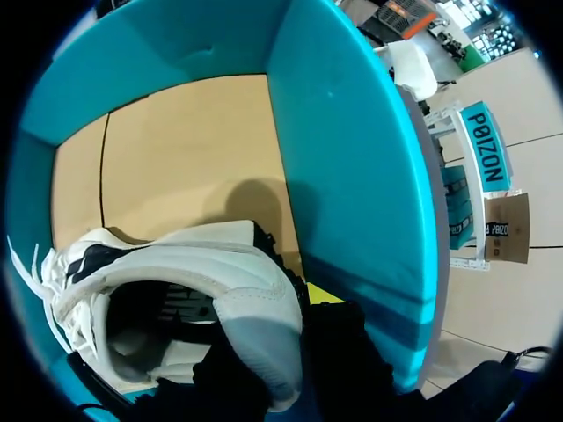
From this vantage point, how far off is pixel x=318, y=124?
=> 10.0 centimetres
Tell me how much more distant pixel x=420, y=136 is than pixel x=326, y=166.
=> 15.8 centimetres
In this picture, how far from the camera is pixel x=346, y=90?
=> 6.9 centimetres
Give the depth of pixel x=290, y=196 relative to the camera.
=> 17.2 centimetres
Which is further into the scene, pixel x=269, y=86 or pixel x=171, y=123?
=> pixel x=269, y=86
